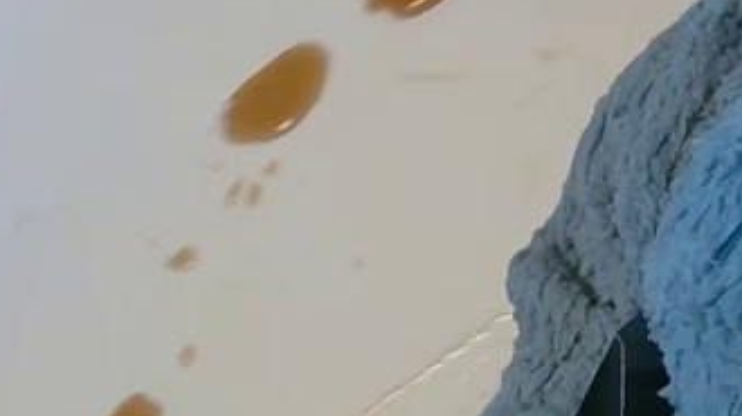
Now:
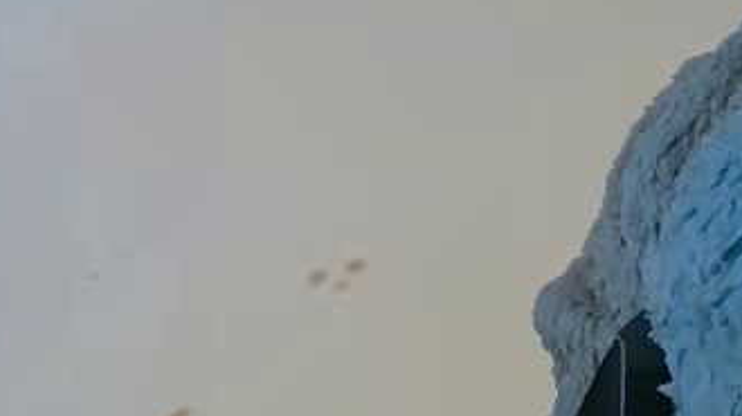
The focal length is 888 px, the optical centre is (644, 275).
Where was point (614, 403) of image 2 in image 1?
on the gripper
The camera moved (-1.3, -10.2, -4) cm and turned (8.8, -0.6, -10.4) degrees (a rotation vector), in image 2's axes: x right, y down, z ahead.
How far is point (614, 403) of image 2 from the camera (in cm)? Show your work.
Same point in image 1: it moves with the camera, so can't triangulate
Depth ≈ 9.5 cm
